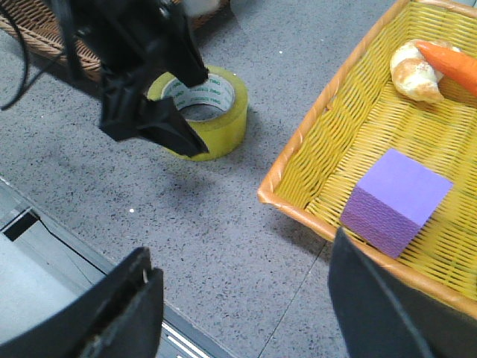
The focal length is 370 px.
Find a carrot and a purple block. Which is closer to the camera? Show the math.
Carrot: at (456, 65), depth ≈ 41.8 cm
Purple block: at (393, 201), depth ≈ 30.0 cm
Depths: 30.0 < 41.8
Closer to the camera: purple block
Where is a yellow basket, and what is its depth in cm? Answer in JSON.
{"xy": [358, 118], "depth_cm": 43.3}
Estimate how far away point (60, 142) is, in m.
0.423
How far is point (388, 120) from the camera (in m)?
0.444
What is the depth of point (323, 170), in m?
0.380
